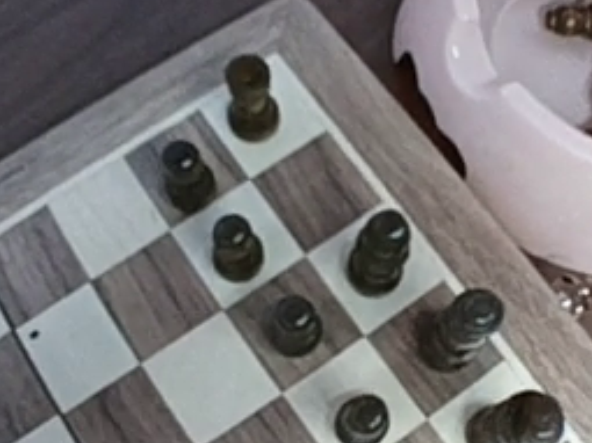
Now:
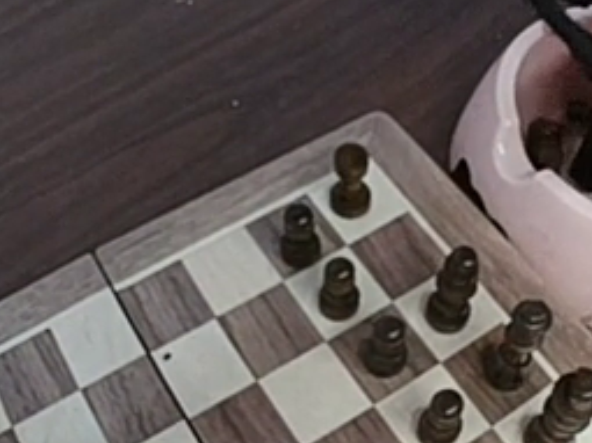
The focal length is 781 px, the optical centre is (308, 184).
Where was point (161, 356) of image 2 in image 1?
[27, 333]
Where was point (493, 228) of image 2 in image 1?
[437, 151]
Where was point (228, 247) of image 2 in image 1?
[103, 185]
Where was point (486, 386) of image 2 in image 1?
[421, 365]
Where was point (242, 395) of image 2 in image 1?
[124, 382]
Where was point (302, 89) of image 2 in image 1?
out of view
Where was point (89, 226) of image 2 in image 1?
out of view
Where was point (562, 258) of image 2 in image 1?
[521, 193]
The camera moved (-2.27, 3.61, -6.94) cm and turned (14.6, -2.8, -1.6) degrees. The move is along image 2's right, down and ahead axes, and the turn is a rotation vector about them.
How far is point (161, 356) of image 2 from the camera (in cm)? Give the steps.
Match in image 1: (27, 333)
Lens distortion: too large to triangulate
Depth by eye ≈ 28.2 cm
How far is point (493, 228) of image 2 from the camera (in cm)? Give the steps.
Match in image 1: (437, 151)
Lens distortion: small
Corrected for the turn = (437, 151) rotated by (-14.6, 2.8, 1.6) degrees = (478, 358)
Shift in y = 358 - 228 = 130 px
Pixels from centre = 358 - 184 = 174 px
Depth = (focal length * move down - pixels from centre * move ahead) / shift = (781 * 3.61 - 174 * (-6.94)) / 130 = (2819.41 - (-1207.56)) / 130 = 4026.97 / 130 = 31.0 cm
